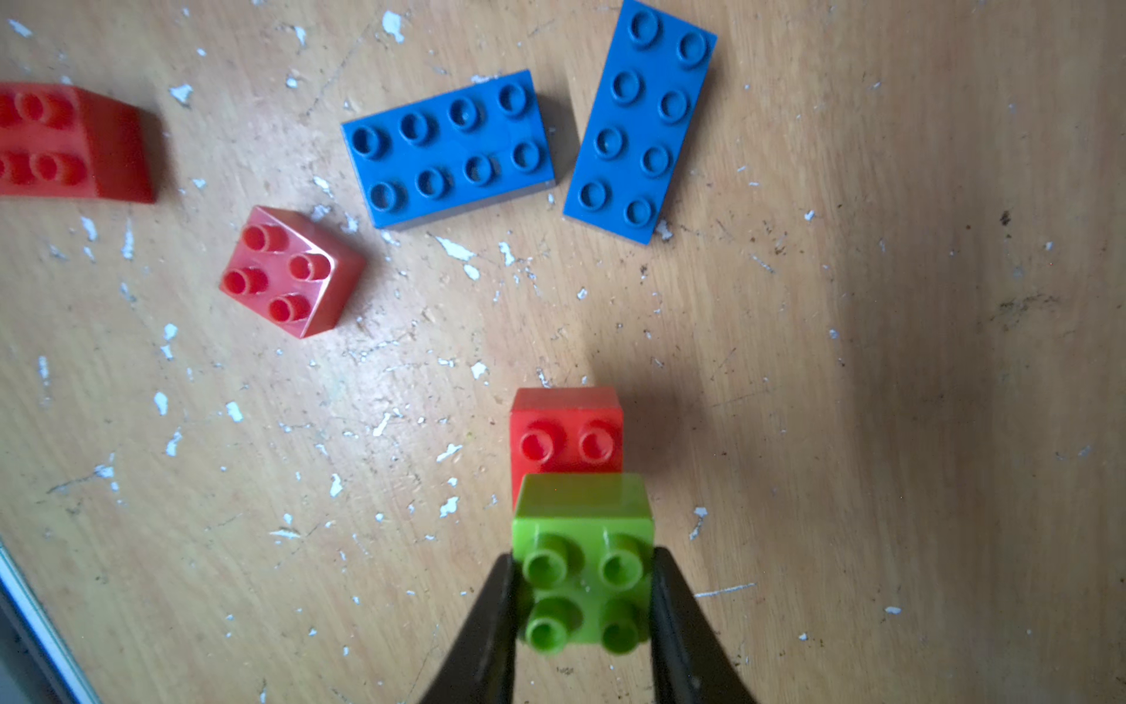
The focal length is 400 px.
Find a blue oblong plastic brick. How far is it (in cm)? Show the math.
Pixel: (658, 57)
Edge pixels: (593, 107), (685, 136)
Span in the image = √((685 − 593)² + (136 − 107)²) = 96 px
Physical span ≈ 3.1 cm
Depth = focal length × physical span ÷ span in the image = 400 × 3.1 ÷ 96 = 12.9 cm
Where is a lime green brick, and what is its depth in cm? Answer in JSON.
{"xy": [584, 519], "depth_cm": 8.1}
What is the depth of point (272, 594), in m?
0.184
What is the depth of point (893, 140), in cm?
14.8
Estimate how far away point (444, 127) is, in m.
0.126
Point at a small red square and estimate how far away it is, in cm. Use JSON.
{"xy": [291, 274], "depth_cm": 13.2}
